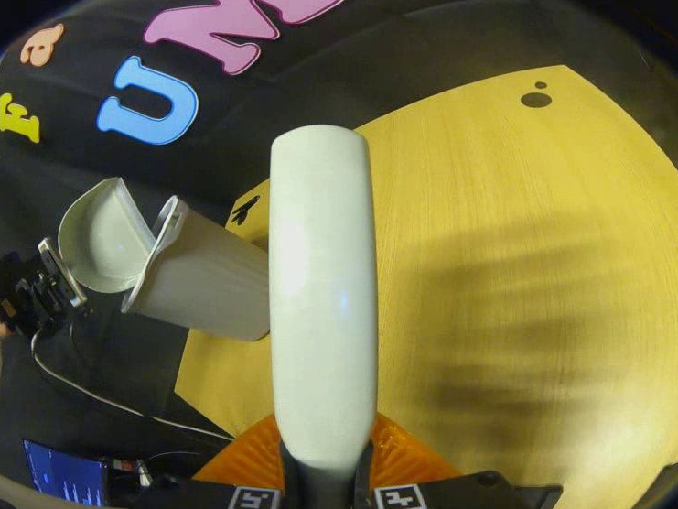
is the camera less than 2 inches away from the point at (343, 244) Nope
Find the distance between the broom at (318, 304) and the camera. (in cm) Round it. Depth: 9 centimetres.
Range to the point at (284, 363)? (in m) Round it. I'd estimate 0.09 metres.
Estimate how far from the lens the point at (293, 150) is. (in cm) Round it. The depth is 10 centimetres.
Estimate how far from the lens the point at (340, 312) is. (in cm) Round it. About 9 centimetres from the camera.
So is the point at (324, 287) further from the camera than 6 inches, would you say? Nope
